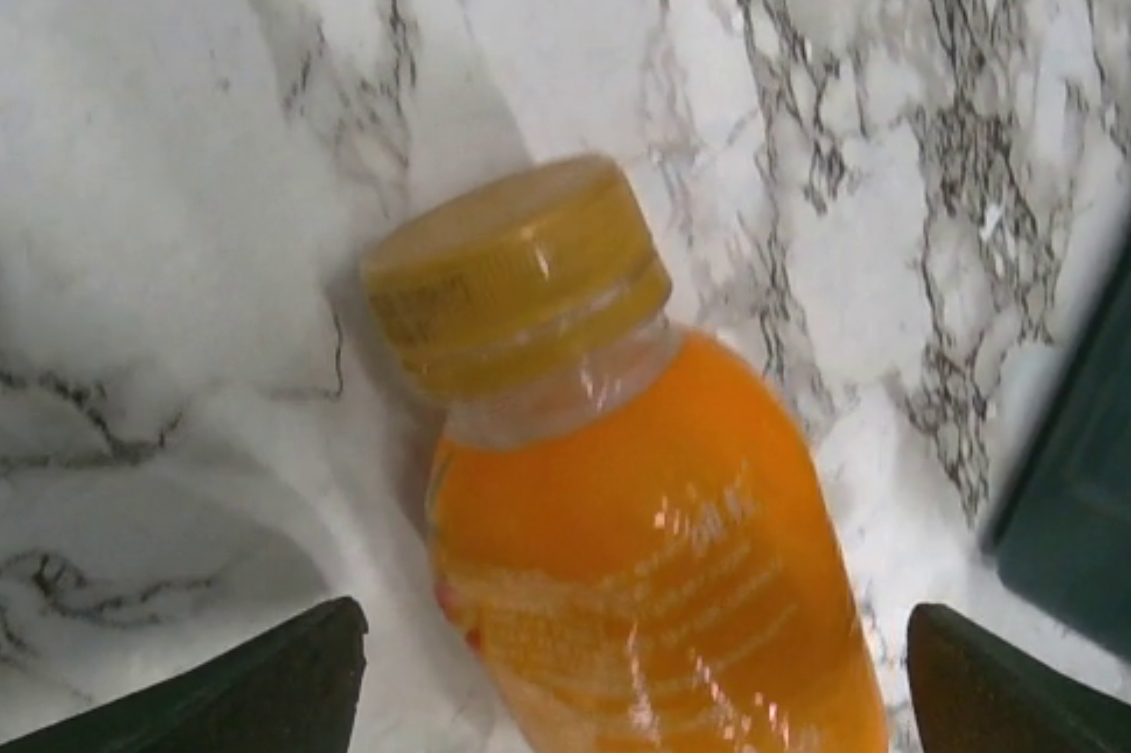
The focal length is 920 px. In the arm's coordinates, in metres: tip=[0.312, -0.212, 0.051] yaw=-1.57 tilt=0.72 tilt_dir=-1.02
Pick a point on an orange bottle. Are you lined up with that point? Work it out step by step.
Orange bottle: at (656, 660)
Going straight down, the gripper lands at: (633, 623)
Error right in the image ≈ -0.008 m, after correcting for the viewing angle (in raw pixels, the point is right of the landing spot)
Error up in the image ≈ 0.007 m, after correcting for the viewing angle (in raw pixels, the point is below the landing spot)
Image right, in the arm's axes = (cos(yaw), sin(yaw)) = (cos(-1.57), sin(-1.57)) = (0.001, -1.000)
Image up, in the arm's axes = (-sin(yaw), cos(yaw)) = (1.000, 0.001)
Move = error right × image right + error up × image up = -0.008 × (0.001, -1.000) + 0.007 × (1.000, 0.001) = (0.007, 0.008) m
Goal = tip + move = (0.312, -0.212) + (0.007, 0.008) = (0.319, -0.204) m
Distance to move = √(0.007² + 0.008²) = 0.011 m
Lined up (within 0.02 m)? 0.011 < 0.02, so yes
